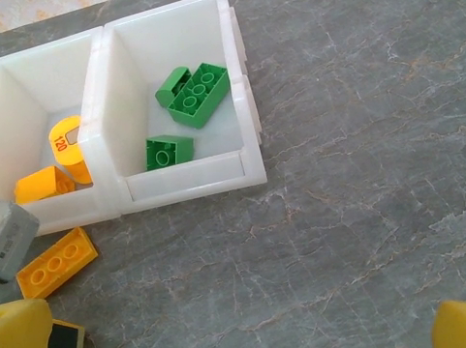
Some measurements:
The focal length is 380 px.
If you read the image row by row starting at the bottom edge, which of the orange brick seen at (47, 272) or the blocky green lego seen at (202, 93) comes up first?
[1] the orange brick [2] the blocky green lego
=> 1
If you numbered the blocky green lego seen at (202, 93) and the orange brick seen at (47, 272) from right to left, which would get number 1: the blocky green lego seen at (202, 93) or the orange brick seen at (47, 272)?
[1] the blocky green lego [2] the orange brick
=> 1
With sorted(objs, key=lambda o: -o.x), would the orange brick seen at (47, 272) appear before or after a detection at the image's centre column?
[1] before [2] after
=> 2
